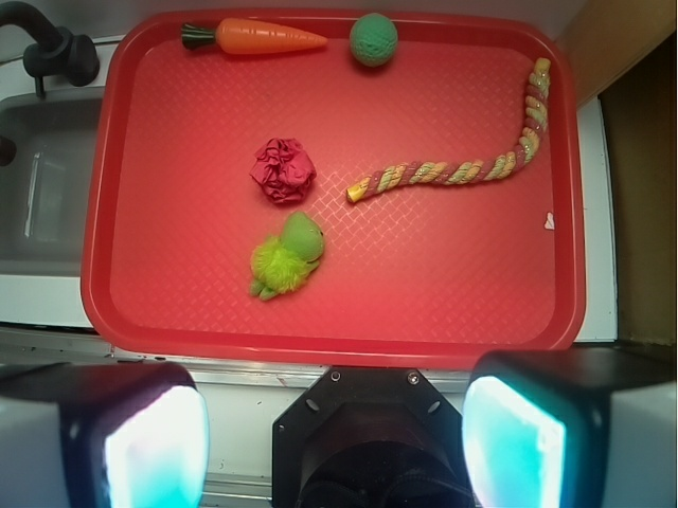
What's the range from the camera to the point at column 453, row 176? 286 mm
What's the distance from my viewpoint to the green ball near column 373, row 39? 285 mm
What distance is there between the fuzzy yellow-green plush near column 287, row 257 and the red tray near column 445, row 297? 132 mm
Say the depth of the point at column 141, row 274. 292 mm
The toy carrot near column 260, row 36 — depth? 298 mm
